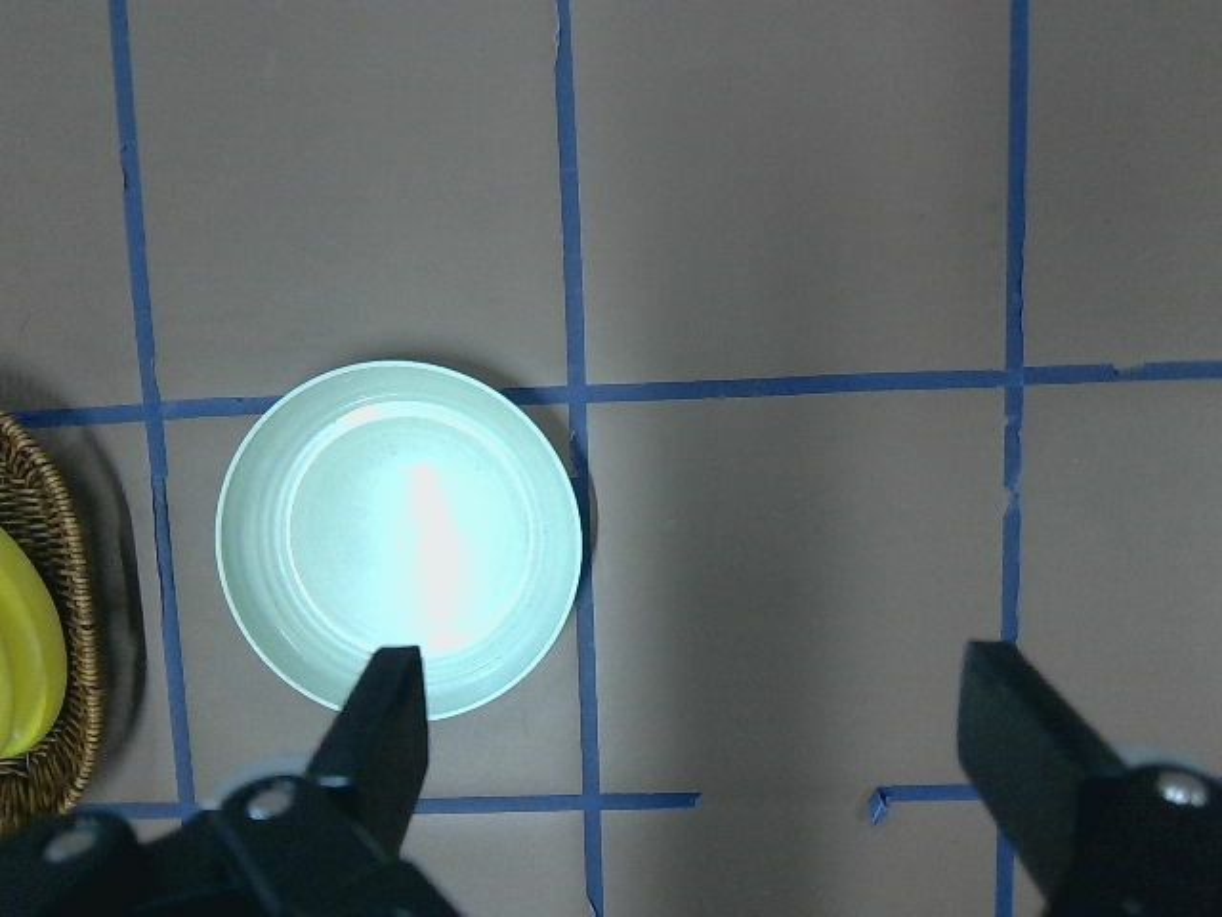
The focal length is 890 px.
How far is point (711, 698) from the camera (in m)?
0.512
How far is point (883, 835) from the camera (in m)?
0.519
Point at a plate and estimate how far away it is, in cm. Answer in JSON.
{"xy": [398, 539], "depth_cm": 49.9}
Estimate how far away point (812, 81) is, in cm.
47.1
